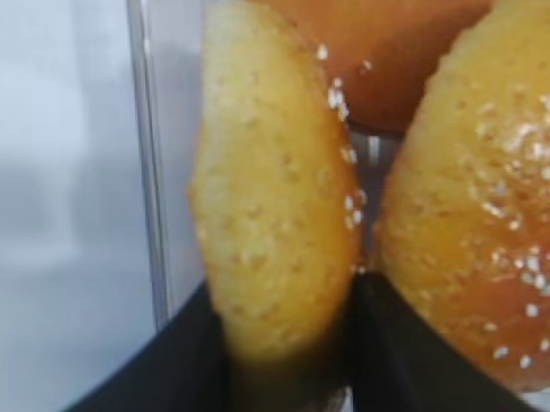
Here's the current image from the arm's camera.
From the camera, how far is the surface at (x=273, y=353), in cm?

10.1 cm.

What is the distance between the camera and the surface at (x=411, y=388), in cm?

7.7 cm.

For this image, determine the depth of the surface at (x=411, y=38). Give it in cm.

14.1 cm.

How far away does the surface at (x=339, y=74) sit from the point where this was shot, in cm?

14.6 cm.

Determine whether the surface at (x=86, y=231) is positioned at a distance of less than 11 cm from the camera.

Nope.

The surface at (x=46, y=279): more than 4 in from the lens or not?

Yep.

